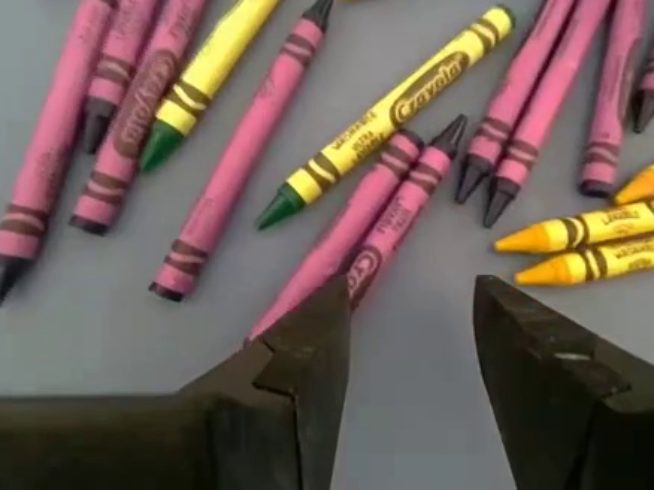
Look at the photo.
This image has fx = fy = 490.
Is the pink crayon located at (23, 226) on the left or right of the gripper as seen in the photo?
Options: left | right
-> left
I need to know whether the yellow crayon located at (630, 220) is less than 0.12 m from the hand's fingertips.
Options: No | Yes
-> Yes
How far above or below the gripper's pointing line does the pink crayon located at (23, 226) sit in the in-hand camera?
-> Up: 0.014 m
